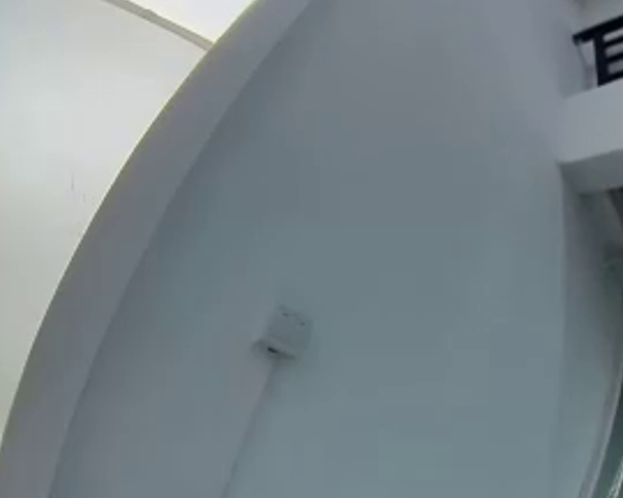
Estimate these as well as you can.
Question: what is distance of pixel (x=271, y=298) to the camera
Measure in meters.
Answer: 0.620

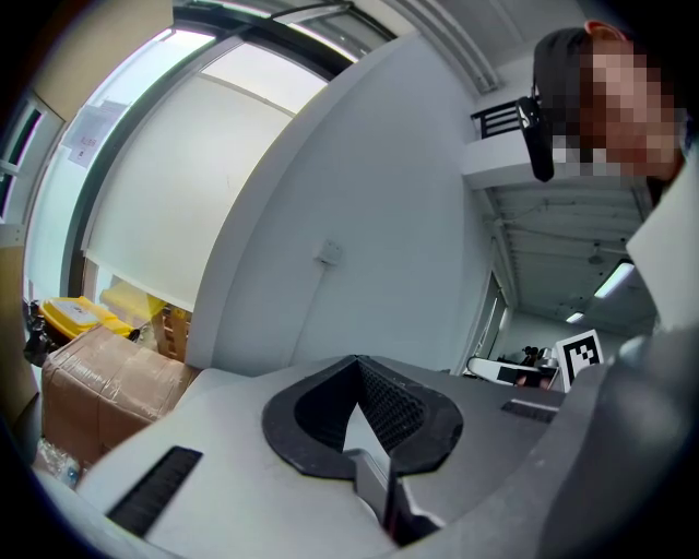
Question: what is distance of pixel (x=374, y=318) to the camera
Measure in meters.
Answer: 0.781

